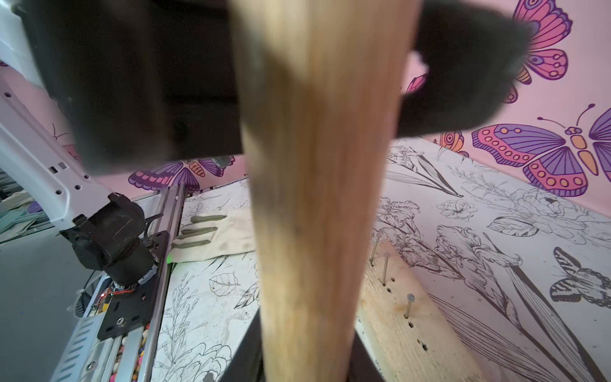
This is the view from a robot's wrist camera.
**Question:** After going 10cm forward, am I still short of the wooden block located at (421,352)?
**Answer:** no

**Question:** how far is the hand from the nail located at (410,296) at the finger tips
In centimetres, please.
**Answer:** 22.3cm

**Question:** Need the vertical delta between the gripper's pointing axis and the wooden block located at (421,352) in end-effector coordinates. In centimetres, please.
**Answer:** 14.8cm down

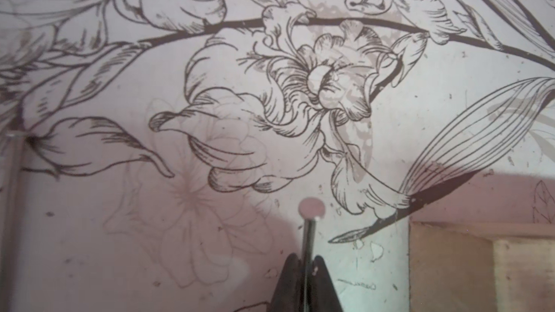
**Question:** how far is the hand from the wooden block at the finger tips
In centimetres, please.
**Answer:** 7.4cm

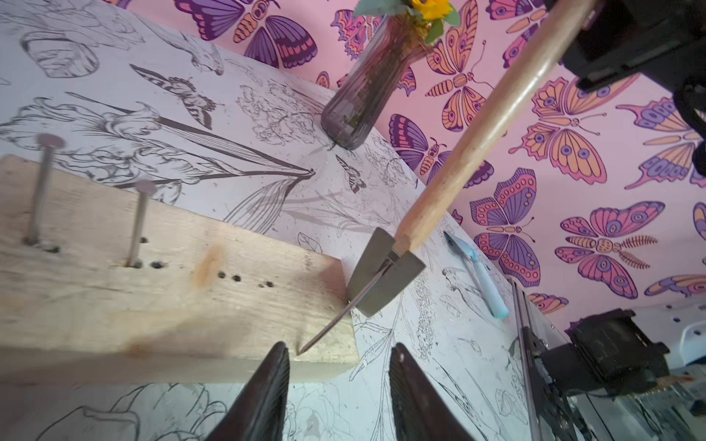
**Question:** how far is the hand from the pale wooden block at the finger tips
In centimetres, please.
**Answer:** 10.1cm

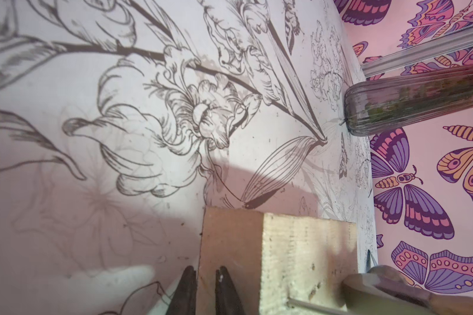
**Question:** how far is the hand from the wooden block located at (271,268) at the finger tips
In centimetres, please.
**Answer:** 3.0cm

